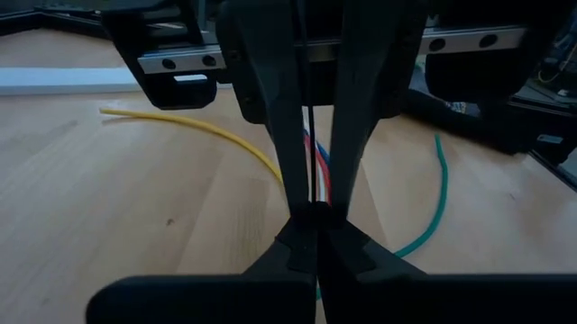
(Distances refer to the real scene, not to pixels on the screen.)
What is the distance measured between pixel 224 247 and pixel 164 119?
6.54 inches

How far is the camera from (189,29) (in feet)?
0.431

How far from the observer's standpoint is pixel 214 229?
0.185 metres

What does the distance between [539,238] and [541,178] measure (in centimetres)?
13.2

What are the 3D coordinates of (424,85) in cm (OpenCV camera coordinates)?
(19.2, -11.3, 41.6)

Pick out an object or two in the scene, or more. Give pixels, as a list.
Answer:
- thin black ziptie (313, 157)

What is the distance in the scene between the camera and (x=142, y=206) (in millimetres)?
189

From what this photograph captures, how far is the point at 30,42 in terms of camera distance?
387 millimetres

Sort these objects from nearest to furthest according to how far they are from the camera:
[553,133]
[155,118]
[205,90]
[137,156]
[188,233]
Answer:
[205,90], [188,233], [137,156], [155,118], [553,133]

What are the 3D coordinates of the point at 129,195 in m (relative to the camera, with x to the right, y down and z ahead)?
(-0.108, 0.021, 0.194)

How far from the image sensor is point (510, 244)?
0.737 feet

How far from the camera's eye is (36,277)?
0.140m

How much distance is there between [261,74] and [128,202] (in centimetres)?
14.6

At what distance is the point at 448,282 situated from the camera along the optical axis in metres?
0.035

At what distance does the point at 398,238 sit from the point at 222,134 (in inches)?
7.04

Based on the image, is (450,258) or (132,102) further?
(132,102)

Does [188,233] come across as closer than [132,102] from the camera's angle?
Yes

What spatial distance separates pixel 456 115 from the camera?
385mm
